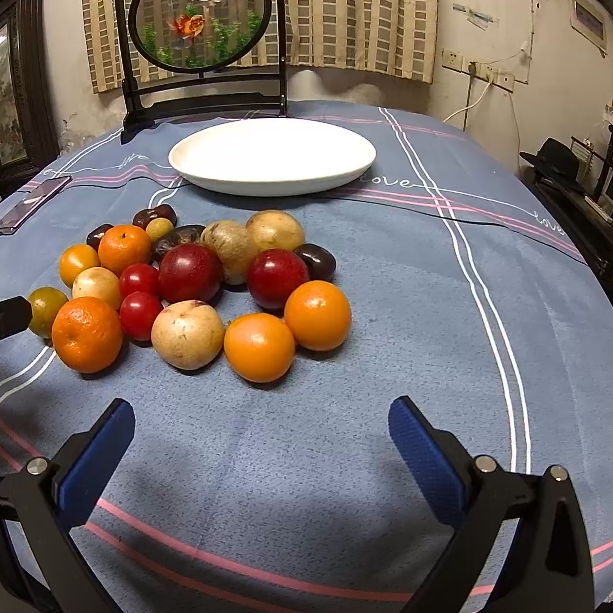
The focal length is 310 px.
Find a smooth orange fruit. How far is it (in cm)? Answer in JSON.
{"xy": [317, 314], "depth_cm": 15.2}
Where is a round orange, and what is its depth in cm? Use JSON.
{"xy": [259, 344], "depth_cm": 14.5}
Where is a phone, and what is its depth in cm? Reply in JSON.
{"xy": [27, 207], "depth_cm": 34.8}
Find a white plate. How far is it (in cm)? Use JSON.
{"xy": [254, 157], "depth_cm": 36.8}
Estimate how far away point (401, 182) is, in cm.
31.3
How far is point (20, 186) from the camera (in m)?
1.249
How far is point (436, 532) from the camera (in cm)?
9.5
